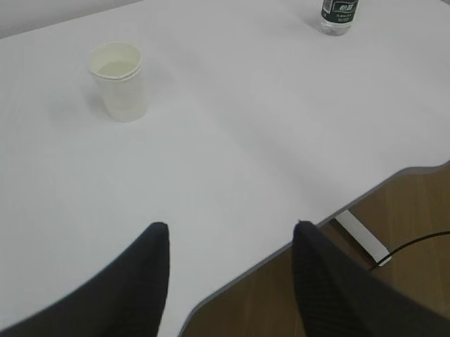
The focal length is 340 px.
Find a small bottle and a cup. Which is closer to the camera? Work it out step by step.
Small bottle: pixel (338, 12), depth ≈ 60.2 cm
Cup: pixel (116, 61), depth ≈ 46.3 cm
Compare the depths: 46.3 < 60.2
Closer to the camera: cup
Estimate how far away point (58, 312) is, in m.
0.069
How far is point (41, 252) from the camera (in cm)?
36.4
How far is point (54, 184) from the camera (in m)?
0.418
